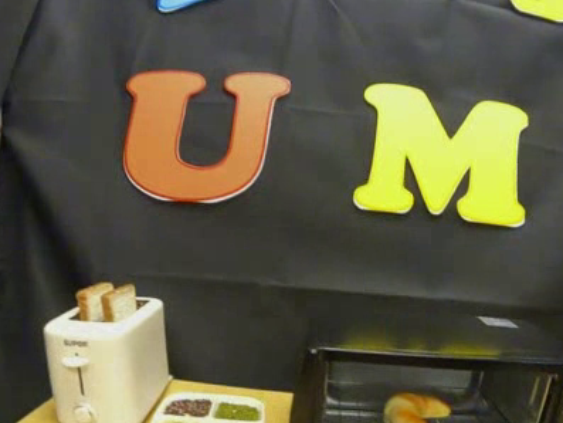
[request] Which is nearer to the camera, would you say: the small dish at column 207, row 420 or the croissant at column 413, row 416?
[reply] croissant
[request] Which is nearer to the camera, would you say: the surface at column 54, row 186 or the white toaster at column 104, row 362?
[reply] white toaster at column 104, row 362
[request] Which is nearer to the camera, would you say: the surface at column 183, row 391 or the surface at column 443, row 71?
[reply] surface at column 183, row 391
[request] Which is nearer to the camera, would you say: the surface at column 329, row 354 or the surface at column 265, row 420?
[reply] surface at column 329, row 354
[request] please estimate depth for the surface at column 331, row 266
In centimeters, please. Leave out the unit.
[reply] 77.2
[request] How far is the white toaster at column 104, row 362 from the surface at column 183, row 391? In centimeters, please. Leave out the unit.
[reply] 22.5
[request] Compute the norm of the vector from the small dish at column 207, row 420 to the croissant at column 413, row 416. In centimeters, please. Leave out the unit.
[reply] 28.0
[request] Estimate the distance between the camera and the surface at column 385, row 7. In centimeters, please. Leave out the unit.
[reply] 83.3
